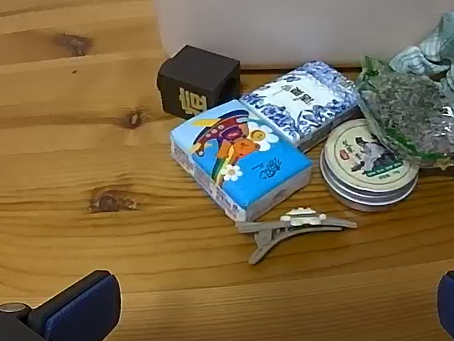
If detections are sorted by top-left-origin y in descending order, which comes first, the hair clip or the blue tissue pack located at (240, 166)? The hair clip
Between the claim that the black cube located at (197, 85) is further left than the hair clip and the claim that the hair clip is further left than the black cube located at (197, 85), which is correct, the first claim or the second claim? The first claim
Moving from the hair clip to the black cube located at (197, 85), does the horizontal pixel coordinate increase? No
